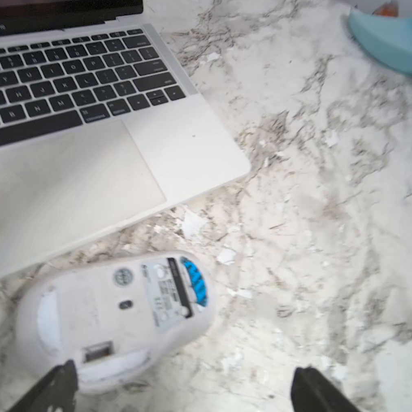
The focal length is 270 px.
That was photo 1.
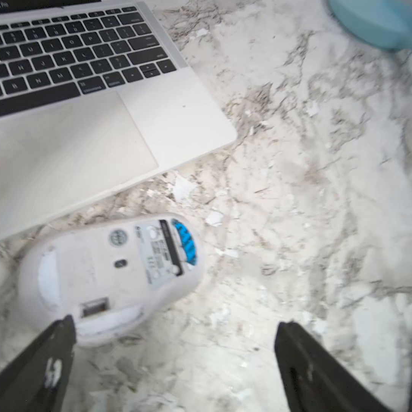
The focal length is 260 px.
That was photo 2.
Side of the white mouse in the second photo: left.
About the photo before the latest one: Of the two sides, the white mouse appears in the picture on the left.
